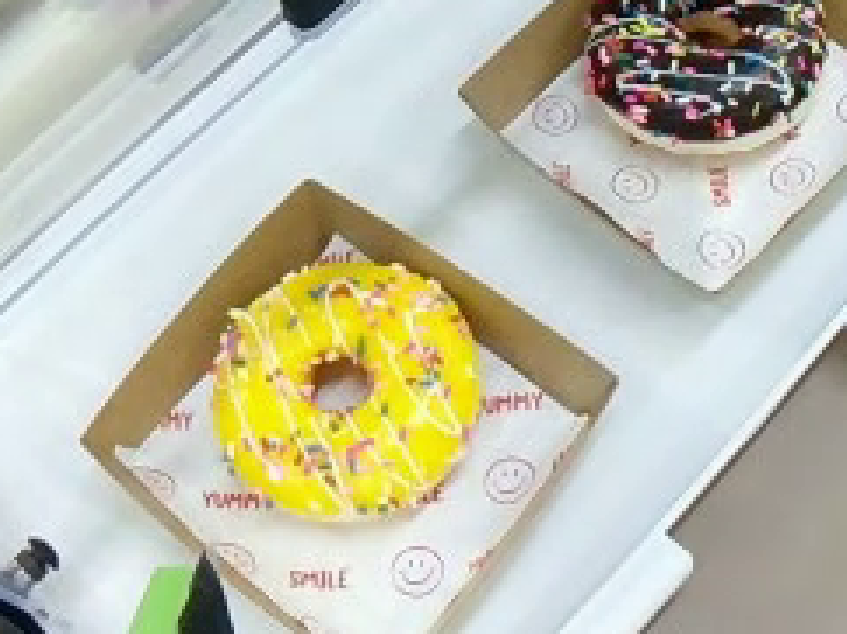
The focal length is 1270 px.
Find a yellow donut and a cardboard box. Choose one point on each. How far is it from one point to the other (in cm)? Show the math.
Yellow donut: pixel (376, 331), depth: about 42.8 cm
Cardboard box: pixel (313, 218), depth: about 46.7 cm
Difference across the image: about 4.7 cm
Depth difference = 46.7 - 42.8 = 3.9 cm
Total distance = sqrt(difference across the image^2 + depth difference^2) = sqrt(4.7^2 + 3.9^2) = 6.1 cm
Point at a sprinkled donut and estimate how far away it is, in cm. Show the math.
Position in the image: (708, 43)
Edge pixels: (586, 43), (827, 43)
Size in pixels = 827 - 586 = 241 px
Physical size: about 9.2 cm
Distance from the camera = focal length * physical size / size in pixels = 1270 * 9.2 / 241 = 48.5 cm
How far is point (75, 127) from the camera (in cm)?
31.6
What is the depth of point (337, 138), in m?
0.507
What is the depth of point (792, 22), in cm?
47.1
